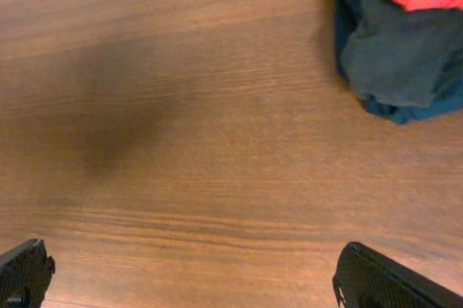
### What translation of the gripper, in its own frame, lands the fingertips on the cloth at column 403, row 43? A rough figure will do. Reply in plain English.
Move 18 cm to the right, 4 cm up and 20 cm forward.

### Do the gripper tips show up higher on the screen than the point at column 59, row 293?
Yes.

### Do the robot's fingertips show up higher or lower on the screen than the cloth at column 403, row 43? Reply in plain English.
The robot's fingertips are lower in the photo.

